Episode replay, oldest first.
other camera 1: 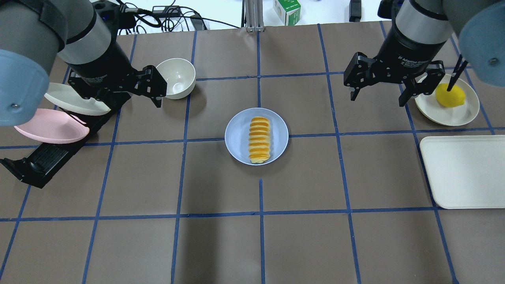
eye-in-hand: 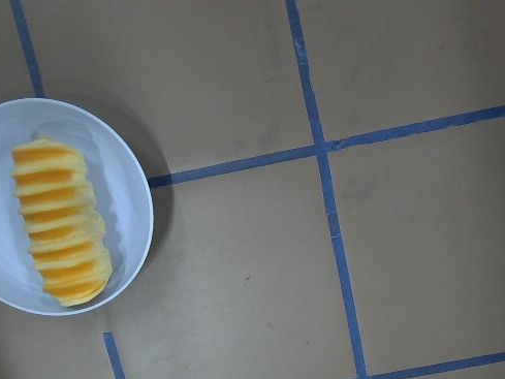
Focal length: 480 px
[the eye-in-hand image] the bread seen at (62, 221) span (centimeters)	15.1
